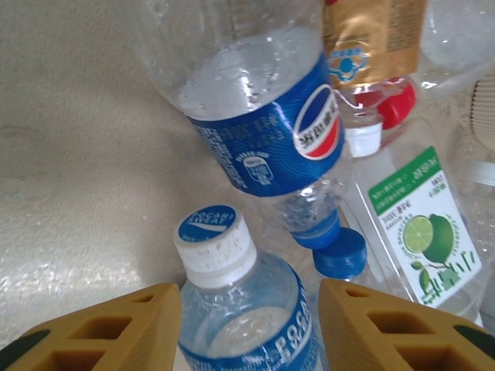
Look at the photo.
gripper pushed 60 mm where it points... still short of the blue label at column 274, row 150?
no
fingers -> the white cap at column 212, row 239: lateral, vertical, depth? Tell me briefly.
It needs 13 mm left, 4 mm up and 22 mm forward.
Could you tell me the side and height adjustment to line the gripper up with the blue label at column 274, row 150? Tell me briefly.
You'd go 9 mm right and 37 mm up.
